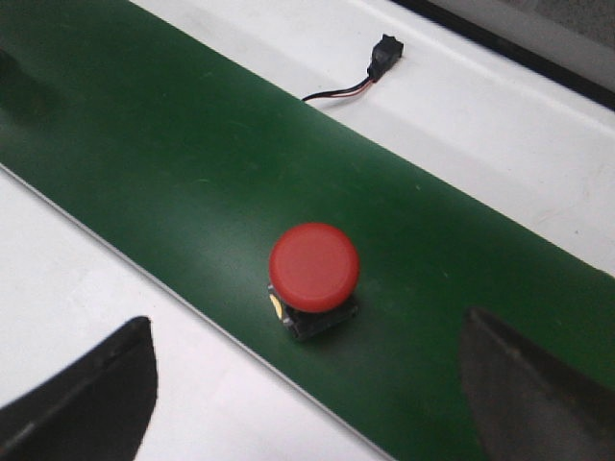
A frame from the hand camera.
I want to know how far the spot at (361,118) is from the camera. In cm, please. About 39.4 cm from the camera.
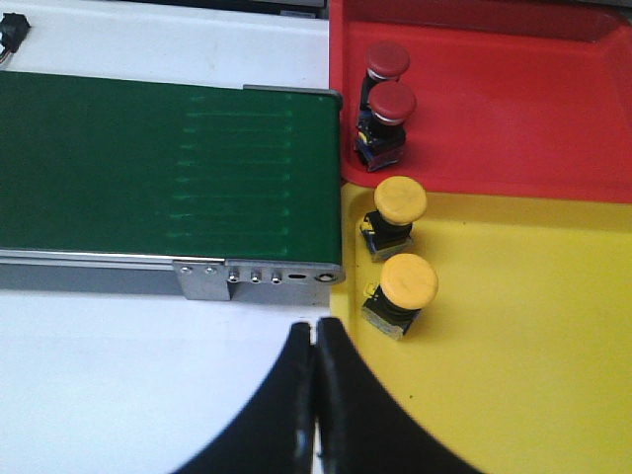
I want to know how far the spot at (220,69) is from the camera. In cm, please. About 49.0 cm from the camera.
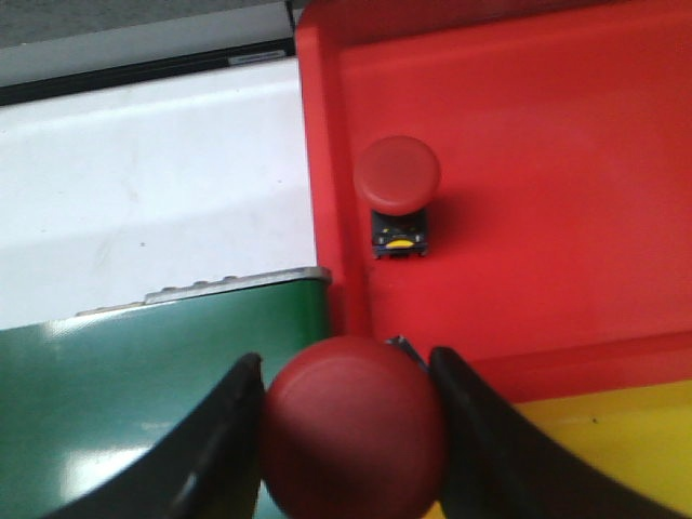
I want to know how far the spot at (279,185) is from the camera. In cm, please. About 32.8 cm from the camera.
